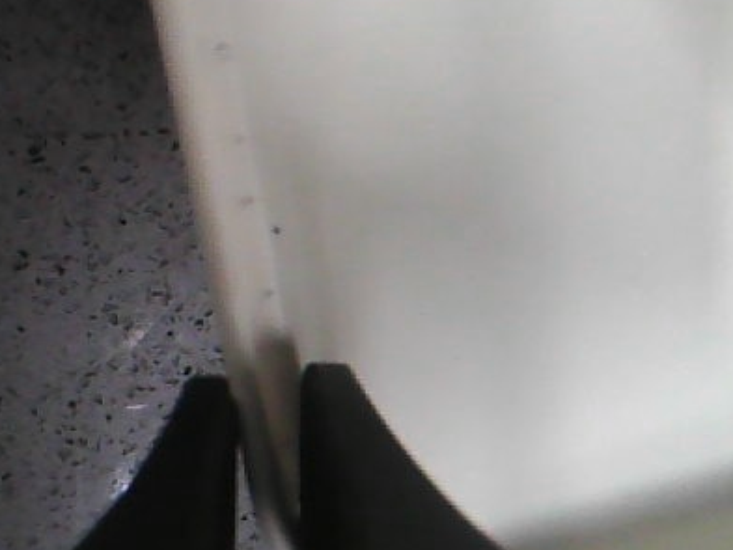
Camera-to-spot at pixel [103, 444] range?
A) 4.3 inches
B) 8.3 inches
C) 16.0 inches
B)

What's the length of the vector from the spot at pixel [103, 444] to the spot at pixel [728, 493]?
A) 5.0 inches
B) 3.0 inches
A)

How far from the camera would you say the spot at pixel [668, 101] is?
A) 4.1 inches
B) 15.1 inches
C) 6.3 inches
D) 9.8 inches
C)

I wonder if the spot at pixel [252, 12] is further away from the camera than the spot at pixel [728, 493].
A) No
B) Yes
A)

